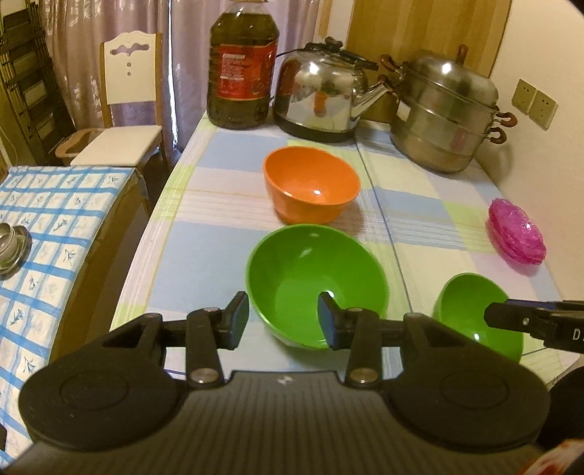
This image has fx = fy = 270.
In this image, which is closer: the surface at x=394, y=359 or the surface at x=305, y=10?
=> The surface at x=394, y=359
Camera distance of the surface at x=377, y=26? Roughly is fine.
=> 22 inches
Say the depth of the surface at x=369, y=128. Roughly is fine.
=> 28 inches
